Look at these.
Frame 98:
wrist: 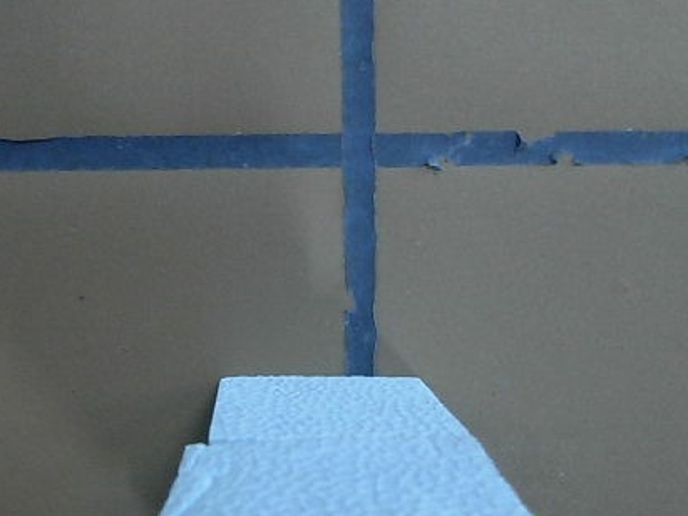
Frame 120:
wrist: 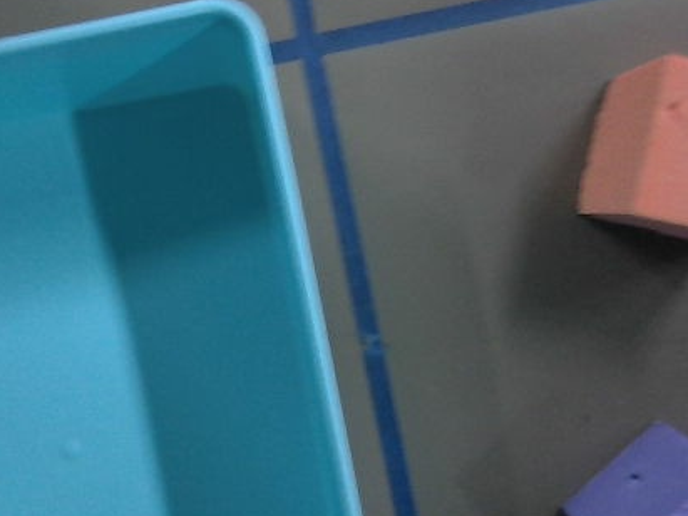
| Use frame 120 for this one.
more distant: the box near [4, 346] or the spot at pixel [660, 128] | box near [4, 346] |
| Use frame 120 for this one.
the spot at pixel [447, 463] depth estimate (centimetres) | 36.6 |
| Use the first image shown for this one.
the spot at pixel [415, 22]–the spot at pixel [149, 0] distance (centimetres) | 7.6 |
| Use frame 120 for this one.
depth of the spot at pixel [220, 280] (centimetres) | 35.3 |
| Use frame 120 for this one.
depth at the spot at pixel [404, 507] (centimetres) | 36.6 |
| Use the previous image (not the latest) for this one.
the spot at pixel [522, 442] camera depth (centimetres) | 24.2 |
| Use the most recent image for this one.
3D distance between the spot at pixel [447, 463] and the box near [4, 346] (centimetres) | 21.1 |
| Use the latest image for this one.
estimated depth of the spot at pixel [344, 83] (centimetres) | 35.2 |
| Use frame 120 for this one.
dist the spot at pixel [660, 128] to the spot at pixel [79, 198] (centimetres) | 24.4 |
